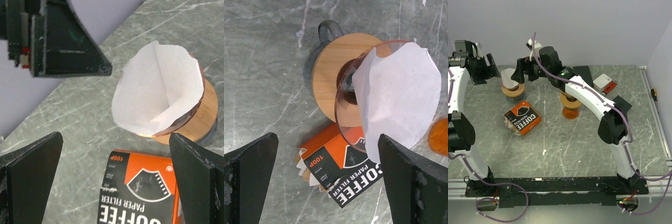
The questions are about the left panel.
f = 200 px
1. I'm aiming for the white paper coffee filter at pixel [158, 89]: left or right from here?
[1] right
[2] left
1
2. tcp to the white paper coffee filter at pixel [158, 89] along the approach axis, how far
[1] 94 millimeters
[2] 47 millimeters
1
